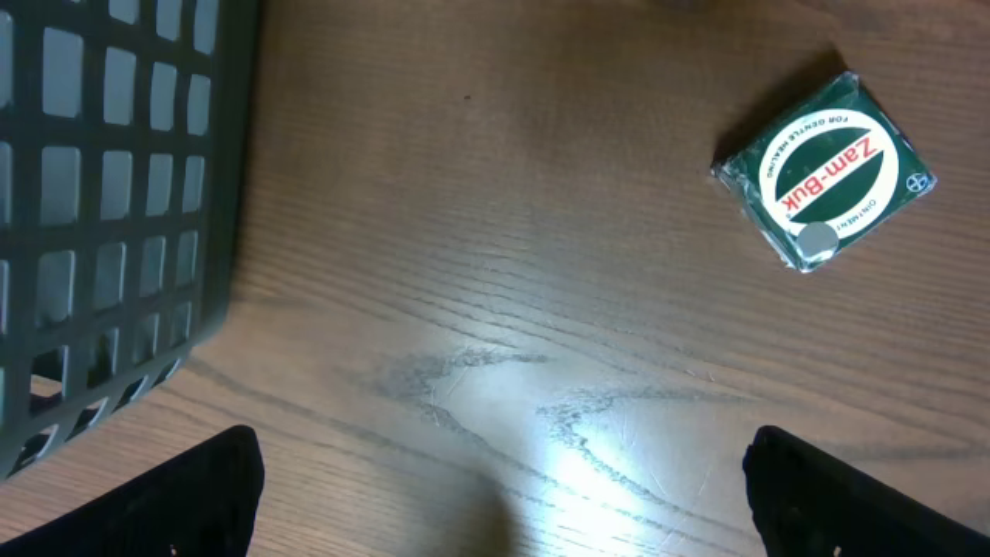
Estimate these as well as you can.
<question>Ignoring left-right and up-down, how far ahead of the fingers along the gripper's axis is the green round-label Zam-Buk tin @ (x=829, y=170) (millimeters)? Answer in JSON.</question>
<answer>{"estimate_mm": 143}</answer>
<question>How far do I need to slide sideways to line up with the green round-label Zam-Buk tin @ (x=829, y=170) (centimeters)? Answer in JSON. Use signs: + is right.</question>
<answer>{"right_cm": 14.3}</answer>
